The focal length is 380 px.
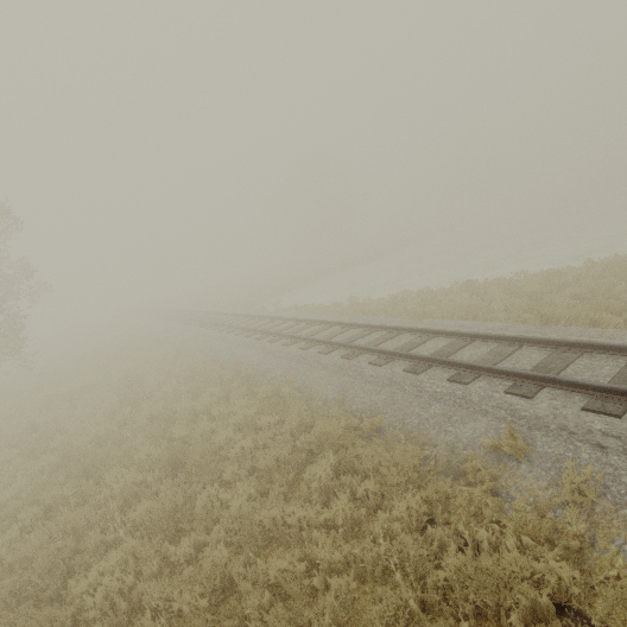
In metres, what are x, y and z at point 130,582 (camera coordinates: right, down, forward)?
(-2.38, 3.52, 5.15)

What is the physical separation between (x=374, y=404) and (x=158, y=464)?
4755mm

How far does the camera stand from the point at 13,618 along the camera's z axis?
5421 millimetres

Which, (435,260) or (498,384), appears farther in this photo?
(435,260)

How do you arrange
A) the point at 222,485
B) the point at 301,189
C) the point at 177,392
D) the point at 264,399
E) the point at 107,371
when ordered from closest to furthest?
the point at 222,485 → the point at 264,399 → the point at 177,392 → the point at 107,371 → the point at 301,189

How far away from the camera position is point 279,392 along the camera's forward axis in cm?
1046

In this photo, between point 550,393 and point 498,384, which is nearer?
point 550,393

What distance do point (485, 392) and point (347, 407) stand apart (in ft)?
9.37

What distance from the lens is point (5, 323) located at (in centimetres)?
1787

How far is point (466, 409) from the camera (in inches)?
259

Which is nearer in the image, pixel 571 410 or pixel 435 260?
pixel 571 410

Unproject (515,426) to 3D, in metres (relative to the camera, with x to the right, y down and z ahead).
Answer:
(3.13, 1.75, 5.72)

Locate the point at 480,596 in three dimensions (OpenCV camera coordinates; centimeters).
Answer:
(168, 284, 376)

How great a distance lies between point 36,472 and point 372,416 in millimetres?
8600

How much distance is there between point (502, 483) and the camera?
4954 mm

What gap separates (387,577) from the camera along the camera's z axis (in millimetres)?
4566

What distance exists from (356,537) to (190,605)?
217 centimetres

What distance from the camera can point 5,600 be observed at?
18.4 ft

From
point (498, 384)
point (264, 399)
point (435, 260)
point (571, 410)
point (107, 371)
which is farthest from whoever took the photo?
point (435, 260)

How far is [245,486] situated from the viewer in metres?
6.48
